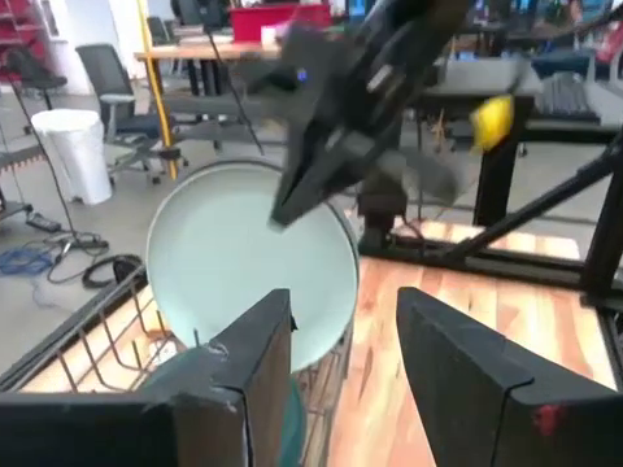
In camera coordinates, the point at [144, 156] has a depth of 348.0 centimeters.
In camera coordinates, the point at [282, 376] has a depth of 8.8 centimeters.
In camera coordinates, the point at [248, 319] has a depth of 8.5 centimeters.
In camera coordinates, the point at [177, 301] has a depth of 53.5 centimeters.
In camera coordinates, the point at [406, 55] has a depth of 26.7 centimeters.
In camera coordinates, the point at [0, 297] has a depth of 209.4 centimeters.
